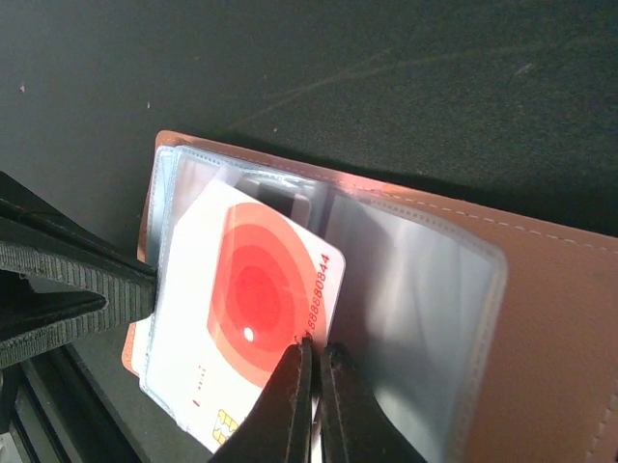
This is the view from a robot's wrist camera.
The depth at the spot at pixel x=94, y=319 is 13.3 cm.
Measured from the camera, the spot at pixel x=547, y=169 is 8.2 cm away.
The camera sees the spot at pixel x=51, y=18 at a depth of 23.1 cm.
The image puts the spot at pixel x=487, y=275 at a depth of 8.0 cm.
